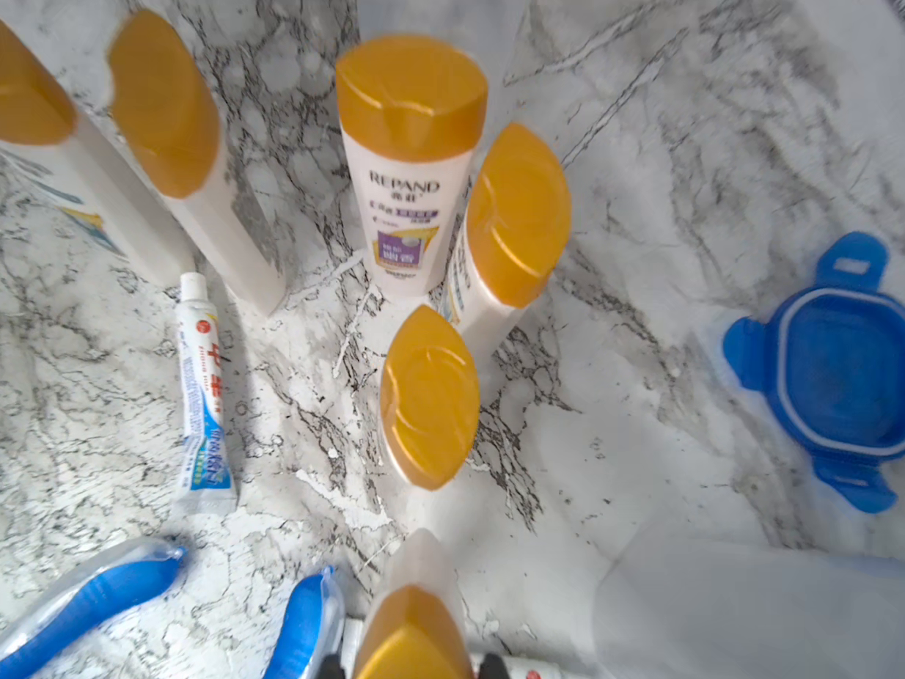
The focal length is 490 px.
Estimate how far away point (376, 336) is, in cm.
24.3
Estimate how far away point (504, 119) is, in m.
0.265
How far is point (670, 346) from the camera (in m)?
0.250
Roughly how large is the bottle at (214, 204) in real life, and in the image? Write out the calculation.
Real size ≈ 11.5 cm
Endpoints: (121, 30), (272, 311)
Apparent size = √((272 − 121)² + (311 − 30)²) = 319 px
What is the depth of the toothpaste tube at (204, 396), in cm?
21.3
